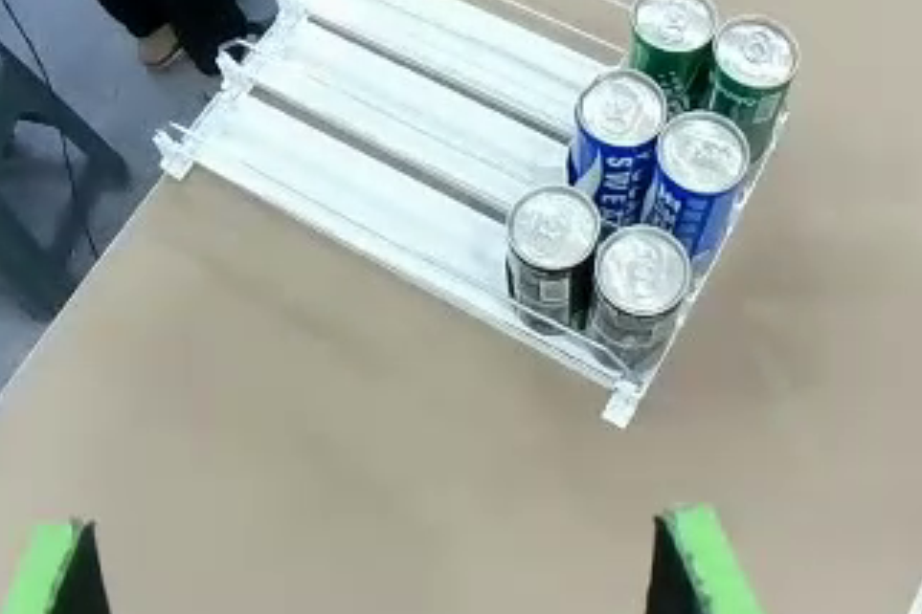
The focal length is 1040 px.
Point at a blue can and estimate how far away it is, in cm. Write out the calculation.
Pixel: (621, 110)
Edges: (576, 139), (655, 154)
Span in the image = sqrt((655 - 576)^2 + (154 - 139)^2) = 80 px
True span ≈ 4.5 cm
Distance = focal length * true span / span in the image = 1040 * 4.5 / 80 = 58.5 cm
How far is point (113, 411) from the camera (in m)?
0.68
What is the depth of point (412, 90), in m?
0.75
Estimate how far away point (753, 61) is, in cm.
57.2
